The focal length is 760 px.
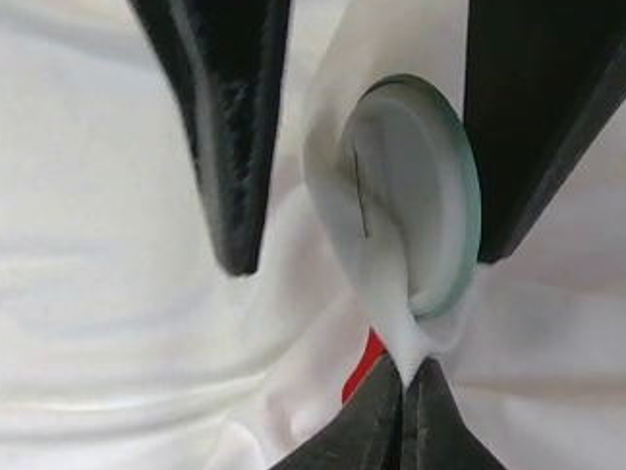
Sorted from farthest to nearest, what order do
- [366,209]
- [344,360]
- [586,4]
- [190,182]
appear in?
[190,182], [344,360], [366,209], [586,4]

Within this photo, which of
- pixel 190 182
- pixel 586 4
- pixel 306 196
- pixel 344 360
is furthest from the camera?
pixel 190 182

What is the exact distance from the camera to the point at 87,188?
1.004ft

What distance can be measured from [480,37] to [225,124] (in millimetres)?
53

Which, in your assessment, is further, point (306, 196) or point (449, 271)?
point (306, 196)

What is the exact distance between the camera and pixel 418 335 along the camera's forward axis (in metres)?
0.133

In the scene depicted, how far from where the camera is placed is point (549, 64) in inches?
4.44

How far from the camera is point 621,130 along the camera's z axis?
0.251 m

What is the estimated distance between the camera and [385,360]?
137 millimetres

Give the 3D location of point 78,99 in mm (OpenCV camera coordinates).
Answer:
(-89, -52, 316)

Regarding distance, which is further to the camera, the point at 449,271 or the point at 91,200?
the point at 91,200

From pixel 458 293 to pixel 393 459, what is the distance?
37 millimetres

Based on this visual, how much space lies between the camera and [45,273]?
0.304 metres

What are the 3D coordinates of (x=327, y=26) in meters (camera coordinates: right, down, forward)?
(0.006, -0.077, 0.289)

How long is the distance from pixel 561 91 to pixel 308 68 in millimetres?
183

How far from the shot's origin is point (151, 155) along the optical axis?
0.300 meters

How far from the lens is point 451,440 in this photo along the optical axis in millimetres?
97

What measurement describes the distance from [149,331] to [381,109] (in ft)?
0.593

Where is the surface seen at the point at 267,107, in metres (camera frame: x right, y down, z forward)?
(-0.005, -0.016, 0.100)

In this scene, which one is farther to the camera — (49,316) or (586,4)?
(49,316)

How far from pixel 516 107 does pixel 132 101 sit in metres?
0.214

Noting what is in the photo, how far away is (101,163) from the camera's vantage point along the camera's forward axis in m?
0.307
